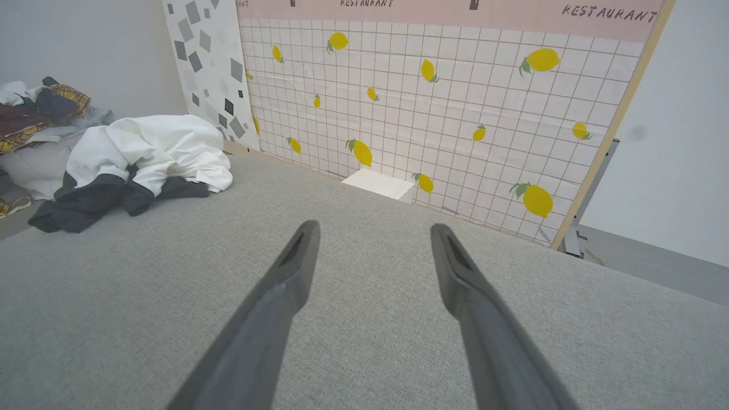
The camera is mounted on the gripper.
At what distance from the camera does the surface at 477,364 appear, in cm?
~6.6 centimeters
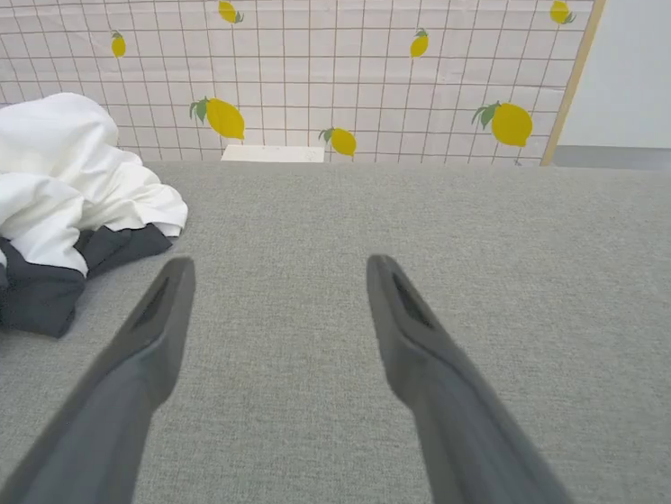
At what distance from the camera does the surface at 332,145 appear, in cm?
~96.5 centimeters
